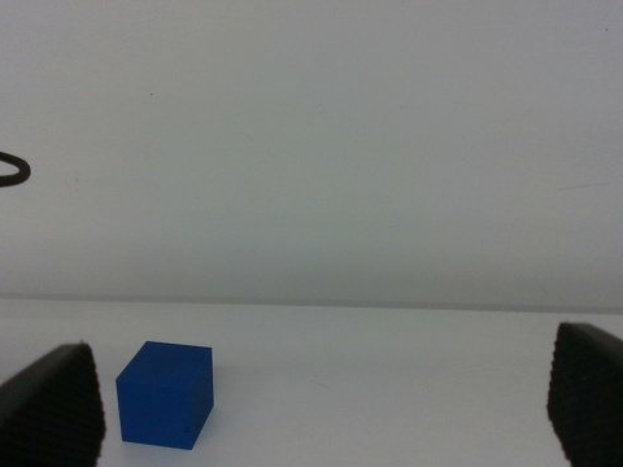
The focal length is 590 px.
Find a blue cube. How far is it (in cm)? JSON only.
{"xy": [166, 378], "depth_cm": 40.6}
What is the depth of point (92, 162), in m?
0.602
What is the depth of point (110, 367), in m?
0.495
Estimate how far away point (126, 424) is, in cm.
40.8
